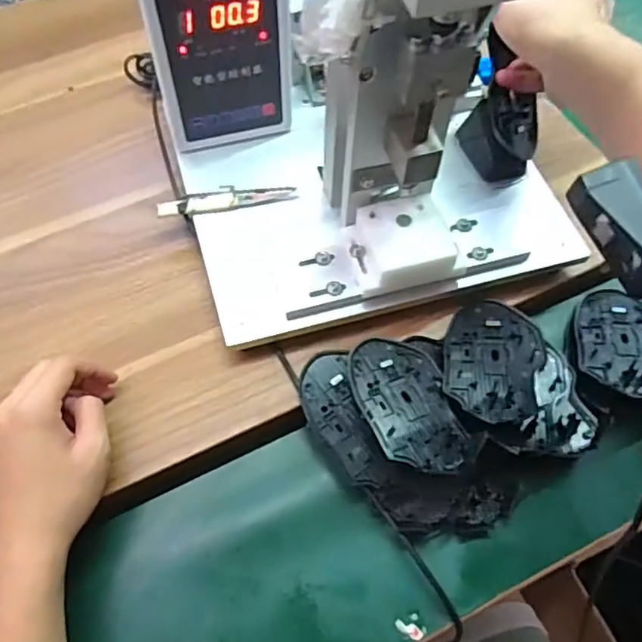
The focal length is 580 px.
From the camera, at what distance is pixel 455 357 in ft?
1.490

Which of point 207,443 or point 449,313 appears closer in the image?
point 207,443

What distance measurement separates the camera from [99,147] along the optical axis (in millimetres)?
616

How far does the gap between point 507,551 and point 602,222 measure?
0.243m

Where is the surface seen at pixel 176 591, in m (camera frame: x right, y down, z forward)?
(-0.101, 0.190, 0.387)

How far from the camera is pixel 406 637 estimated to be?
0.383 m

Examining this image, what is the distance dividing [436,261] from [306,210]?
13.1 cm

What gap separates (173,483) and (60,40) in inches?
24.47

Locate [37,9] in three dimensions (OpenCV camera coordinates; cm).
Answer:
(-34.5, -37.4, 72.8)

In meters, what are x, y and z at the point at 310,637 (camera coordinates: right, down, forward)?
(-0.007, 0.218, 0.382)

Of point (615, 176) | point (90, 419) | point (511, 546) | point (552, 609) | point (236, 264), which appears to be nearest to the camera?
point (615, 176)

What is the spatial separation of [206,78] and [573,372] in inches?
14.80

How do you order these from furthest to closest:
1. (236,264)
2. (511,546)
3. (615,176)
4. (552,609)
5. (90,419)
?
(552,609), (236,264), (511,546), (90,419), (615,176)

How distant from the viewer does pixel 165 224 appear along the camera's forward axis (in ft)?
1.728

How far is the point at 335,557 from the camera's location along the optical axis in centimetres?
40.8

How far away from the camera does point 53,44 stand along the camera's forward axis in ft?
2.465

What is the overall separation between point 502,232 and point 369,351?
158 millimetres

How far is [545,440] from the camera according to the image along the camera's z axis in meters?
0.424

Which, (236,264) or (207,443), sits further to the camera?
(236,264)

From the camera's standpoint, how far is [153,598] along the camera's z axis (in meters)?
0.383

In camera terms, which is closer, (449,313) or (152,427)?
(152,427)

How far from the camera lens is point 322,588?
397mm

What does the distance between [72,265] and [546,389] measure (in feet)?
1.336
